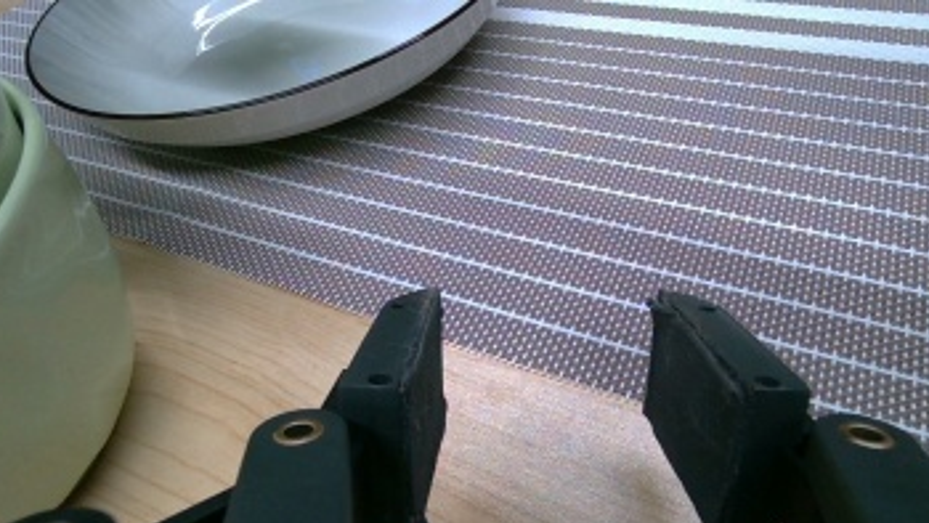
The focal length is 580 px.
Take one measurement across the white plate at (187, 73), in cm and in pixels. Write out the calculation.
Physical size ≈ 13.4 cm
Edge pixels: (30, 73), (431, 73)
Size in pixels = 431 - 30 = 401 px
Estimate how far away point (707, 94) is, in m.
0.19
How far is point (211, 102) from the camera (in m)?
0.21
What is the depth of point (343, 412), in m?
0.07
